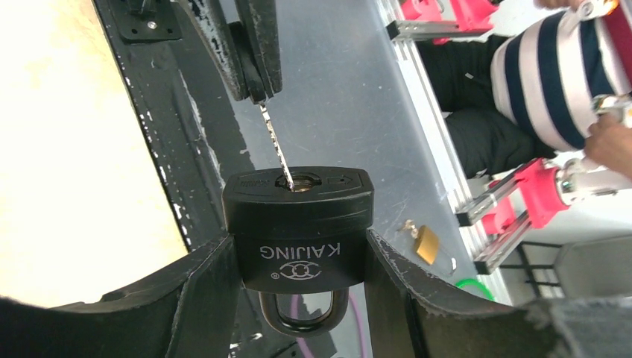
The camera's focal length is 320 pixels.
how far away is pixel column 73, row 144 from the camera in this shot
Report lengths in mm.
=> 324 millimetres
Depth of pixel column 42, row 312 from the viewer? Report lengths in mm.
=> 40 millimetres
Judging by depth only, is pixel column 407, row 338 nearer to the viewer than pixel column 498, row 34? Answer yes or no.
=> Yes
Can you tell how far pixel column 266, row 175 is from the camera? Report lengths in mm.
=> 131 millimetres
For the log: distance between pixel column 73, row 144 and pixel column 42, row 312? Report lengths in mm.
=> 363 millimetres
What's the camera's distance to pixel column 515, row 257? Report lengths in mm.
=> 2221 millimetres
I want to know how far pixel column 162, row 45 is from the camera. Report lengths in mm.
=> 394 millimetres
